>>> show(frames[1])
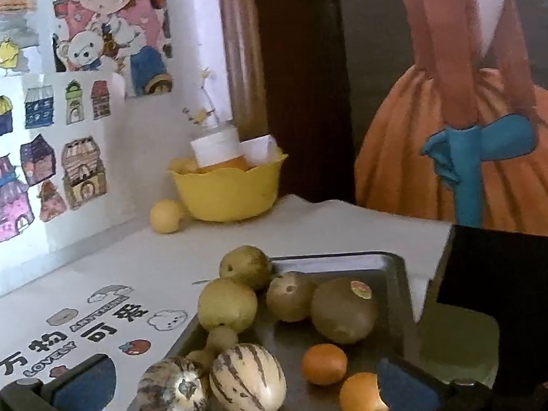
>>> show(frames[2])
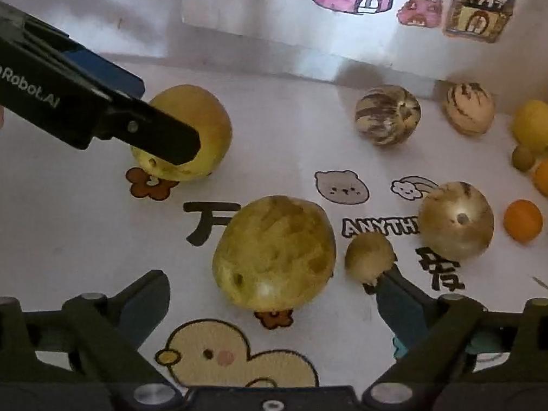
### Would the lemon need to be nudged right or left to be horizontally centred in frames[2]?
left

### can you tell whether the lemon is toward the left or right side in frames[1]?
left

